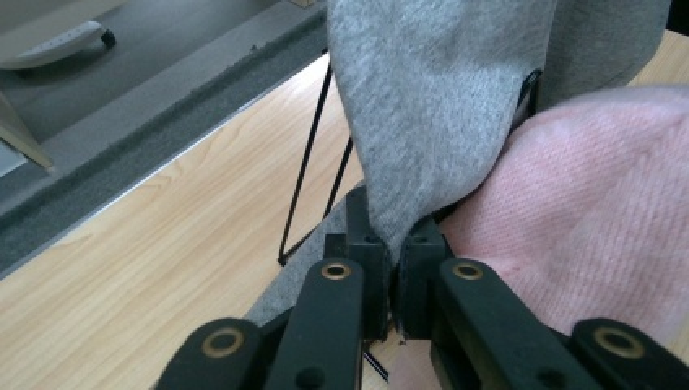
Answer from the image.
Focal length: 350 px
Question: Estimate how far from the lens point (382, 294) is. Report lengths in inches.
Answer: Around 3.2 inches.

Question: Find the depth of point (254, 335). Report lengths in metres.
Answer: Depth: 0.059 metres.

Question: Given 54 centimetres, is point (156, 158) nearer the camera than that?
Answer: No

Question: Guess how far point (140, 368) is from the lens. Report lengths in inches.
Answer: Looks like 9.8 inches.

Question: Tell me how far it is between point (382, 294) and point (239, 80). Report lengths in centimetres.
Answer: Around 135.0 centimetres, point to point.

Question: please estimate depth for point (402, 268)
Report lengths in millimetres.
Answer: Point (402, 268) sits about 82 millimetres away.

